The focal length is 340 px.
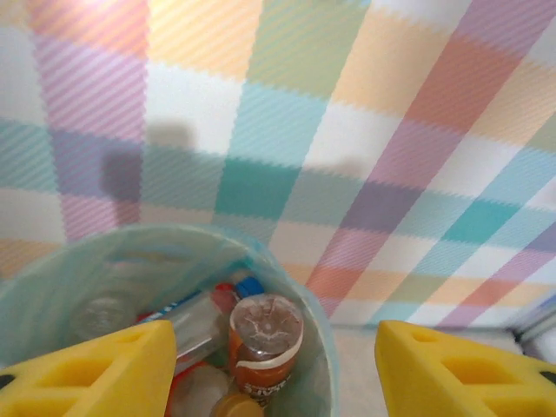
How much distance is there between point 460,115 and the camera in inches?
14.67

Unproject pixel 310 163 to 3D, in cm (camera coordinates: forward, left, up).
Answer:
(39.6, -4.3, 5.3)

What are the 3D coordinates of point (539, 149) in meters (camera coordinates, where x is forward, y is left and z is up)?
(0.422, -0.334, 0.075)

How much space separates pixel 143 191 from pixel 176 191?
0.04m

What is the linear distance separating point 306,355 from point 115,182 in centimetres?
27.2

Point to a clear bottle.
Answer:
[195,316]

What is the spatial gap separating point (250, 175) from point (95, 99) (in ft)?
0.57

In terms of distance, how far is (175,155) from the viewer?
36.5cm

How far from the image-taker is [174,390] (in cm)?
28.6

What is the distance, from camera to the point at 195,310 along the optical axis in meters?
0.32

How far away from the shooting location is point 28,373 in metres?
0.06

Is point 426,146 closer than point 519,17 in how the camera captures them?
No

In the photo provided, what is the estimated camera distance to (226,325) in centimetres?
32.4

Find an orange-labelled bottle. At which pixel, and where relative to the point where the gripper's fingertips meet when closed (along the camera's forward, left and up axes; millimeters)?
[265, 334], offset (166, 7, -60)

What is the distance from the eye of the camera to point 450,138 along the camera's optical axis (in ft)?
1.29

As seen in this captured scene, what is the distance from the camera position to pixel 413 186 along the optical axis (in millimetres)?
441

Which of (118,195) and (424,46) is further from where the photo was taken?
(118,195)

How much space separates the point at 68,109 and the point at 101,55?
0.07 metres

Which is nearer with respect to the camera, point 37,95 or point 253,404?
point 253,404
